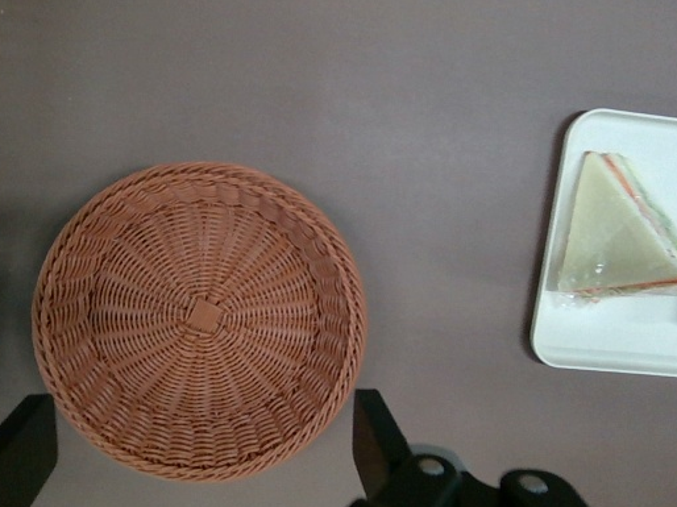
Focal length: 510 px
Query: Find the basket at <200, 304> in the image. Is the tray at <624, 333> to the right or left of it?
Result: right
Query: In which horizontal direction must the sandwich be translated to be centred in the frame?
Result: left
Query: Would the basket at <200, 304> be too wide to fit between fingers spread 40 centimeters apart? Write 1 for yes and 0 for no.
Result: 0
